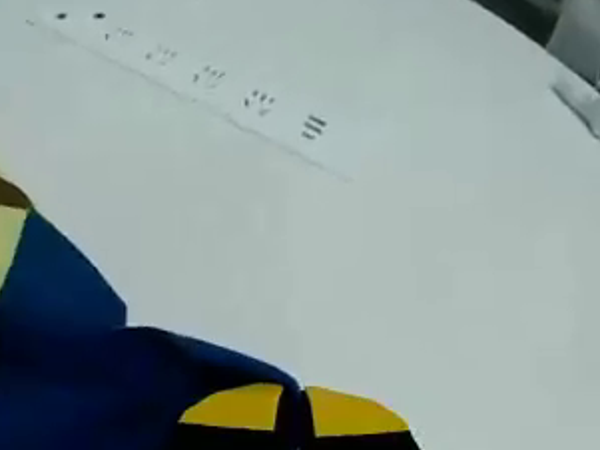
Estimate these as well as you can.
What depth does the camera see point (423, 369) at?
0.216 m
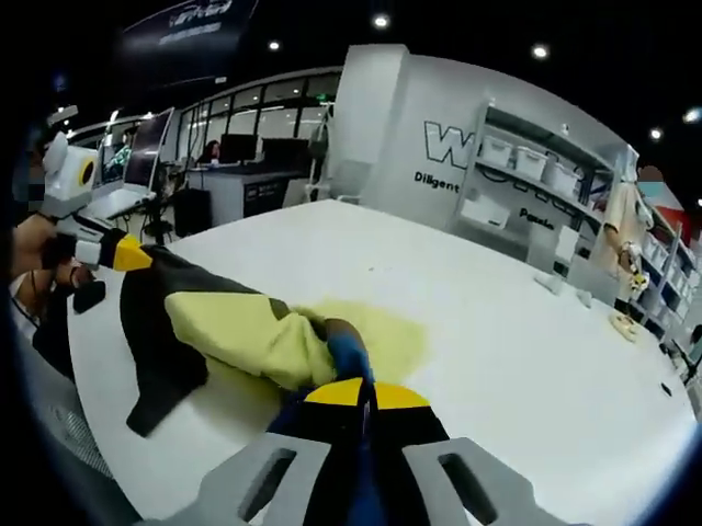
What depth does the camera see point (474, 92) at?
1.798 m
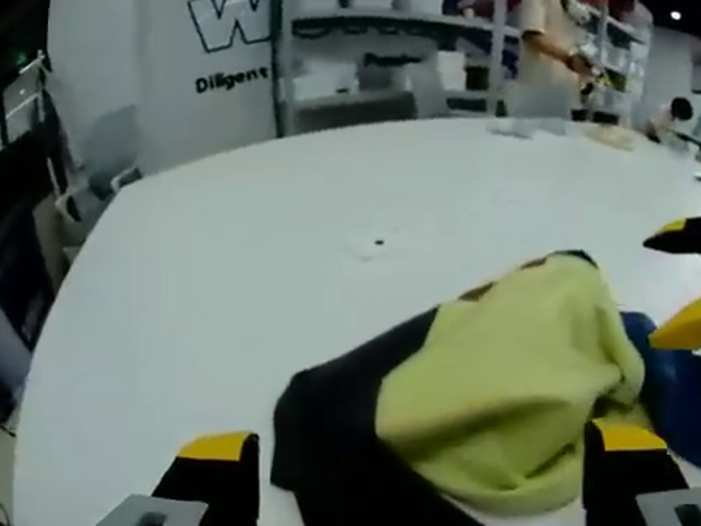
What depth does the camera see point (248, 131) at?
2.246 m
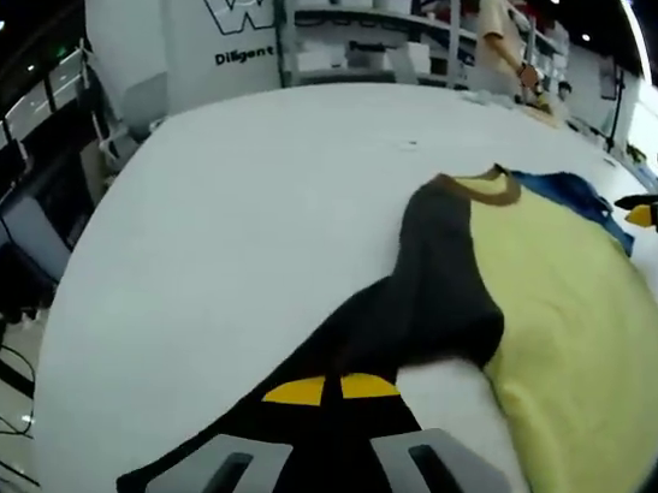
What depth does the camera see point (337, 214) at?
0.217 m
